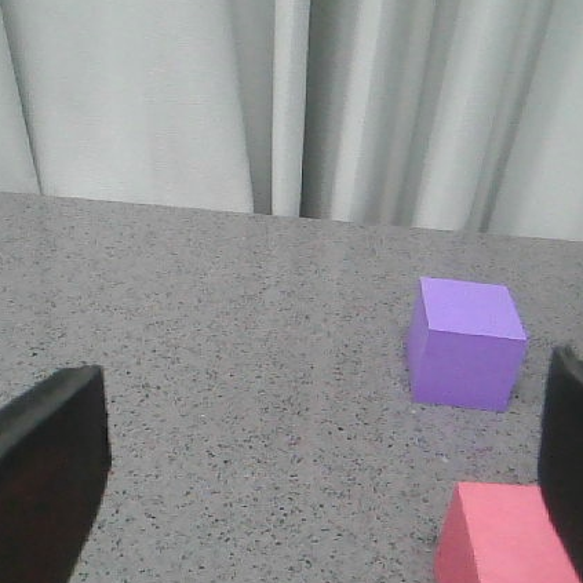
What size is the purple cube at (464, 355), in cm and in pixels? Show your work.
Real size: about 8.2 cm
Edge pixels: (459, 406), (473, 283)
Apparent size = sqrt((473 - 459)^2 + (406 - 283)^2) = 124 px
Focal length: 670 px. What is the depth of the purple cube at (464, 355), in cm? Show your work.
Depth = focal length * real size / apparent size = 670 * 8.2 / 124 = 44.3 cm
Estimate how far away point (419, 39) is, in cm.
62.1
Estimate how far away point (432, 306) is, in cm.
43.5
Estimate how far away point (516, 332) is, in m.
0.417
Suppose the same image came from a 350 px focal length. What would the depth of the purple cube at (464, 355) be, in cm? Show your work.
Depth = focal length * real size / apparent size = 350 * 8.2 / 124 = 23.1 cm
